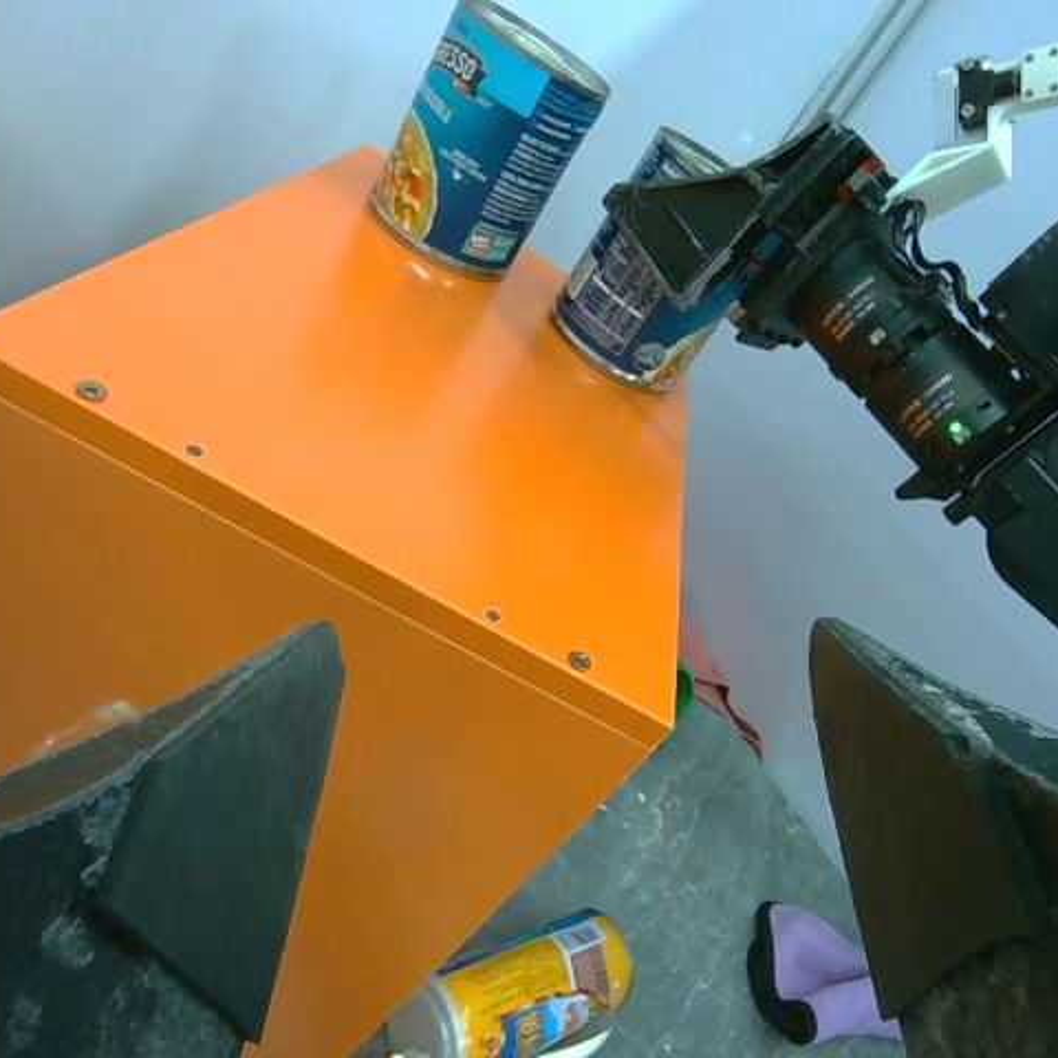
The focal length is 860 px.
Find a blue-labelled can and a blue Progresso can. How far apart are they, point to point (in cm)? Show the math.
Blue-labelled can: pixel (618, 318), depth ≈ 44.5 cm
Blue Progresso can: pixel (505, 109), depth ≈ 40.1 cm
Gap in the image plane ≈ 10.3 cm
Depth gap = 44.5 − 40.1 = 4.4 cm
Total distance = √(gap in the image plane² + depth gap²) = √(10.3² + 4.4²) = 11.2 cm
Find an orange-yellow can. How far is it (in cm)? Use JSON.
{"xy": [510, 1001], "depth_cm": 48.8}
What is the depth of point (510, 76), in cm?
39.3
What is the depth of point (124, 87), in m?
0.487
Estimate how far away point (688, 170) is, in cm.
40.8
